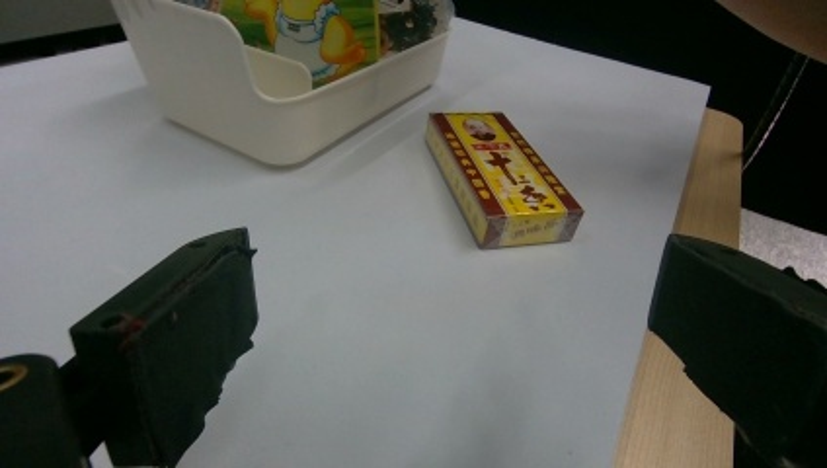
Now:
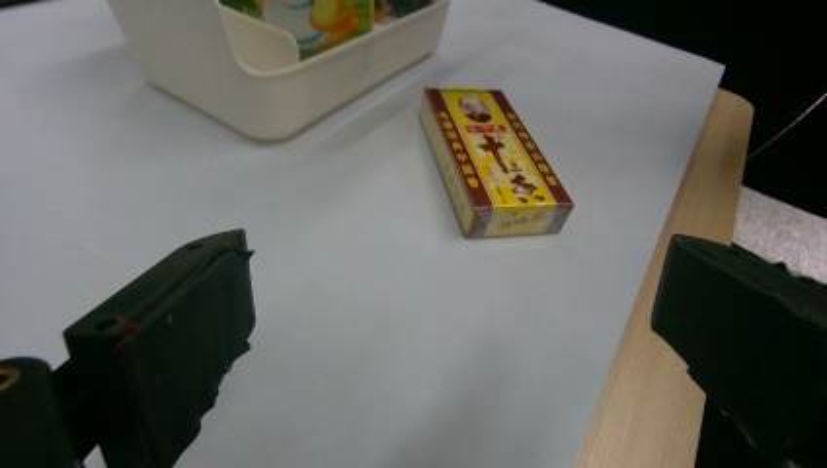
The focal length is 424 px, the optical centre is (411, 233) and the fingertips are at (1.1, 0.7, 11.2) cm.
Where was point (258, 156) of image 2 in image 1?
[272, 182]
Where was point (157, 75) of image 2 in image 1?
[174, 110]
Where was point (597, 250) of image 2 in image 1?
[610, 256]
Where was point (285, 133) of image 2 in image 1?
[299, 159]
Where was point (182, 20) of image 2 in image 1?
[203, 53]
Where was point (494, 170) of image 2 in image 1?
[503, 183]
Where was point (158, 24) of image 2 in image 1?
[180, 60]
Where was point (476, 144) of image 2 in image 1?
[483, 160]
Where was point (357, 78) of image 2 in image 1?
[365, 107]
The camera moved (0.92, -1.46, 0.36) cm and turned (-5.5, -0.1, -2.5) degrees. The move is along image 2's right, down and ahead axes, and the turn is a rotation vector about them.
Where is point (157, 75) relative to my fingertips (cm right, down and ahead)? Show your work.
Match in image 1: (174, 110)
Lens distortion: small
With the camera's turn undone = (174, 110) rotated by (5.5, 0.1, 2.5) degrees = (173, 54)
Disparity in y = 54 - 75 = -21 px
Pixels from centre = 54 - 233 = -179 px
Depth = (focal length · move down - pixels from centre · move ahead) / disparity = (424 · (-1.46) - (-179) · 0.36) / (-21) = (-619.04 - (-64.44)) / (-21) = -554.6 / (-21) = 26.4 cm
Right of the camera ≈ -16.0 cm
Down from the camera ≈ -10.0 cm
From the fingertips = (right, down, depth) - fingertips = (-16.0, -10.0, 26.4) - (1.1, 0.7, 11.2) = (-17.1, -10.7, 15.2) cm
Between the fingers? no
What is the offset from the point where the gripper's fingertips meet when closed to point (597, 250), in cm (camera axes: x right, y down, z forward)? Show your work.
Match in image 1: (610, 256)
Lens distortion: small
With the camera's turn undone = (610, 256) rotated by (5.5, 0.1, 2.5) degrees = (610, 224)
Disparity in y = 224 - 250 = -26 px
Pixels from centre = 224 - 233 = -9 px
Depth = (focal length · move down - pixels from centre · move ahead) / disparity = (424 · (-1.46) - (-9) · 0.36) / (-26) = (-619.04 - (-3.24)) / (-26) = -615.8 / (-26) = 23.7 cm
Right of the camera = (x - centre x) · depth / focal length = (597 - 411) · 23.7 / 424 = 10.4 cm
Down from the camera = (y - centre y) · depth / focal length = (250 - 233) · 23.7 / 424 = 1.0 cm
From the fingertips = (right, down, depth) - fingertips = (10.4, 1.0, 23.7) - (1.1, 0.7, 11.2) = (9.3, 0.3, 12.5) cm
Between the fingers? no
